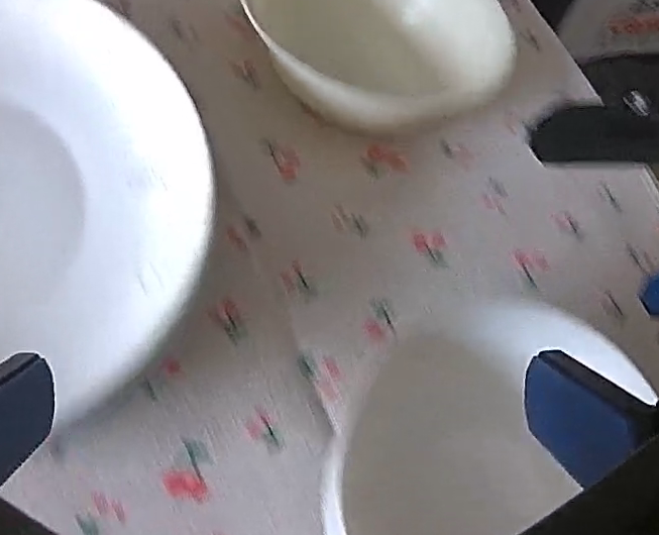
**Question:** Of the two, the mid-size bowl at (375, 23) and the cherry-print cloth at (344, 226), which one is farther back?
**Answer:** The mid-size bowl.

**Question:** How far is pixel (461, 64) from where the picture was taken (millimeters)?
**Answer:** 314 millimeters.

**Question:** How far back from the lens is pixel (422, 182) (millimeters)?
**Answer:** 302 millimeters.

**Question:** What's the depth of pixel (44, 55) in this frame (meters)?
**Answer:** 0.244 meters.

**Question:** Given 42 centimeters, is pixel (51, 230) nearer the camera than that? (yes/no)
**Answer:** Yes.

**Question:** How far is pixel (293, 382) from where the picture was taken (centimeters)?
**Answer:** 24.6 centimeters.

